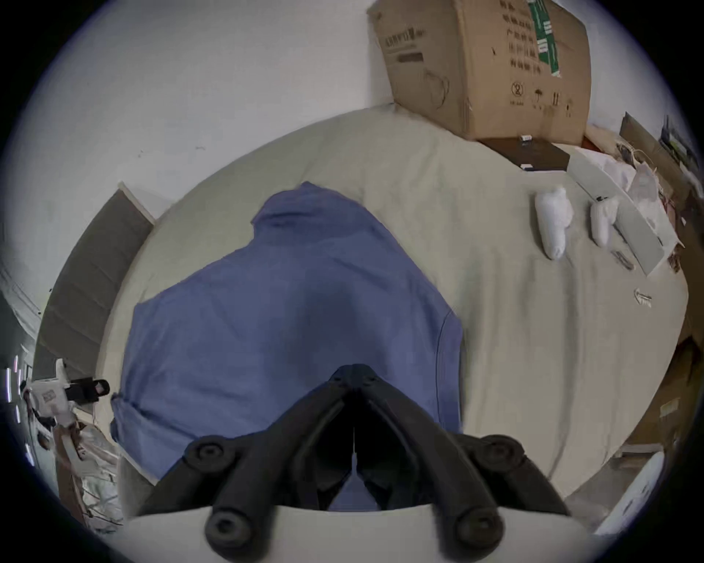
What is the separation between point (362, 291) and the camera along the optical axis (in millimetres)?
212

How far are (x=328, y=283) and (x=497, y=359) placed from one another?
0.18 m

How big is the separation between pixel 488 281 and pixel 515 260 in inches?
1.96

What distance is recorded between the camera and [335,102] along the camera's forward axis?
682 mm

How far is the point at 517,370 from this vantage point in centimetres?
13.2

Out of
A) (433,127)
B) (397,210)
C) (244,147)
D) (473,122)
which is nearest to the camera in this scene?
(397,210)

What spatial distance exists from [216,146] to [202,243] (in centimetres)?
71.3

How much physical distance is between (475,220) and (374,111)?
2.388ft

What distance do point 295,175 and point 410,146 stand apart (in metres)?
0.26

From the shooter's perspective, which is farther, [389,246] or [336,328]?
[389,246]

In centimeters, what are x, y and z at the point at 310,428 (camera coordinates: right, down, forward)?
(-1.4, 4.9, 5.8)

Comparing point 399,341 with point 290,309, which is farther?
point 290,309

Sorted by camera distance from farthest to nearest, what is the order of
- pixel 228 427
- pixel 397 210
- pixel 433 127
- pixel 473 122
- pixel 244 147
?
pixel 244 147 → pixel 433 127 → pixel 473 122 → pixel 397 210 → pixel 228 427

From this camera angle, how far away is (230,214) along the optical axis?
42.3 cm

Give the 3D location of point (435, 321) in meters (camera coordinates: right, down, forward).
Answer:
(0.076, 0.036, 0.179)

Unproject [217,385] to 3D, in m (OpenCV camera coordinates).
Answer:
(-0.157, 0.122, 0.192)

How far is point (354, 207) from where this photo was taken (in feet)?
0.91

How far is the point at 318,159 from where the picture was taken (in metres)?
0.44

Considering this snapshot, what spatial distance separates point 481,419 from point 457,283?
13.0 cm

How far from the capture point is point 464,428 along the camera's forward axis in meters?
0.12

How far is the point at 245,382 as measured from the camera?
19.1cm

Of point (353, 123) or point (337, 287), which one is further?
point (353, 123)

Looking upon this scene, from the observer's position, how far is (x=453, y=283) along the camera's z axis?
7.61 inches
